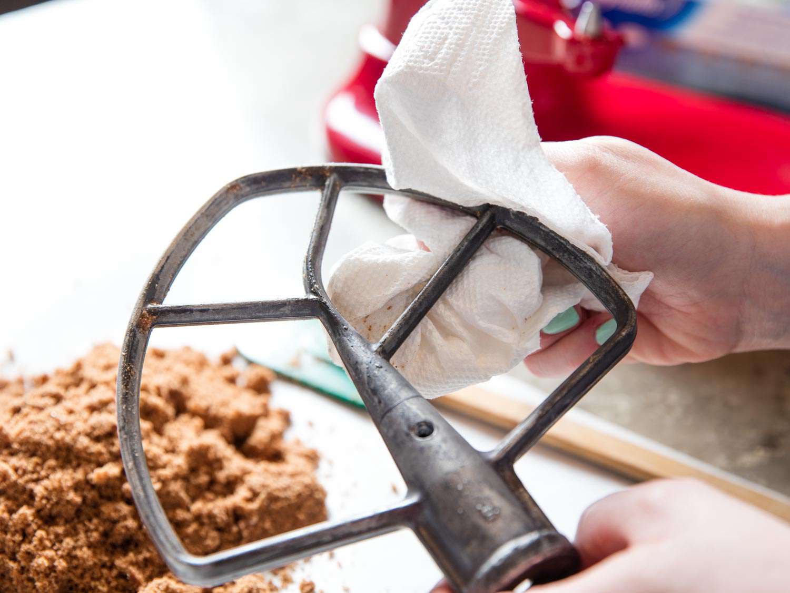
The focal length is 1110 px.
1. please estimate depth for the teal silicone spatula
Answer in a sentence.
The teal silicone spatula appears at a camera distance of 45.7 cm.
